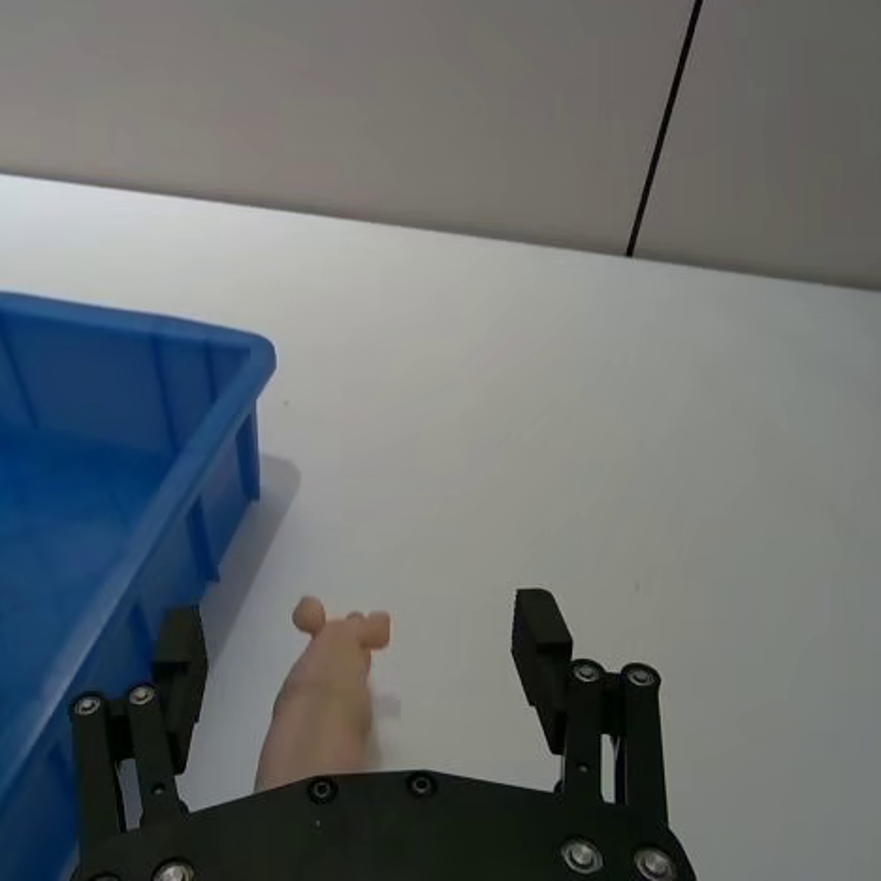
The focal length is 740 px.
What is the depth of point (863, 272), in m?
0.475
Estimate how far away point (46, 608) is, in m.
0.280
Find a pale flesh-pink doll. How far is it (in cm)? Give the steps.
Location: (328, 703)
Edge pixels: (279, 692), (373, 712)
Size in pixels = √((373 − 279)² + (712 − 692)²) = 96 px
True size ≈ 2.7 cm
Depth = focal length × true size / size in pixels = 740 × 2.7 / 96 = 20.8 cm
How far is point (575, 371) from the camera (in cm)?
40.0
